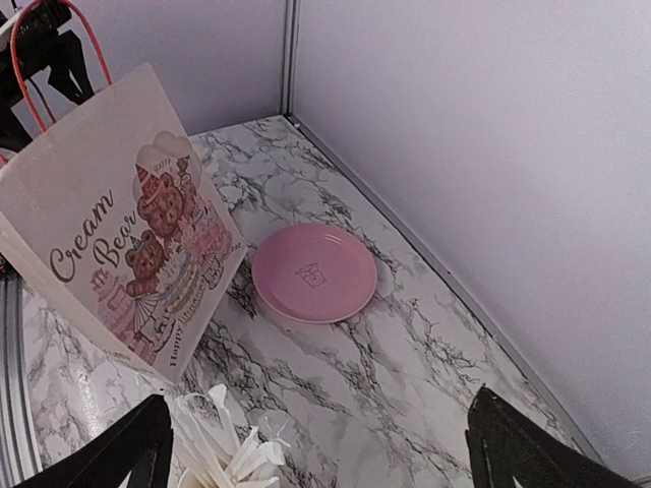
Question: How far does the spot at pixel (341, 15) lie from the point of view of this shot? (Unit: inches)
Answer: around 24.9 in

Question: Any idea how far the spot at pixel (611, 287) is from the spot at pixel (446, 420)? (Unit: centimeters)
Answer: around 29.0 cm

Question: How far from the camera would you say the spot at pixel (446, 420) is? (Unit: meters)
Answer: around 0.423 m

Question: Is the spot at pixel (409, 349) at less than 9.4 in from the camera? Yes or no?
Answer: no

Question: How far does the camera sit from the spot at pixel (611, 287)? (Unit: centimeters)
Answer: around 34.1 cm

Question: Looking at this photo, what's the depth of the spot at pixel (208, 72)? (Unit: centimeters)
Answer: around 78.2 cm

